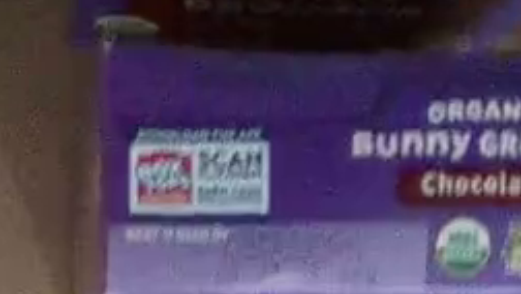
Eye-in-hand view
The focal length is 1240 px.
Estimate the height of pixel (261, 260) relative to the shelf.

It's 20.3 centimeters up.

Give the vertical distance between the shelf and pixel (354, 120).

Its height is 20.5 centimeters.

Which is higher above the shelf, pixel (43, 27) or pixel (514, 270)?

Pixel (514, 270) is higher.

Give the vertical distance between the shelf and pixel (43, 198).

Its height is 0.0 centimeters.

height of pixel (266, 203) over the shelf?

It's 20.4 centimeters up.

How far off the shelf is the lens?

The camera is at 42.0 centimeters.

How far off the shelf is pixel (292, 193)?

Its height is 20.4 centimeters.

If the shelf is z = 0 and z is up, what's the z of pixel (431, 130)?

Its height is 20.6 centimeters.

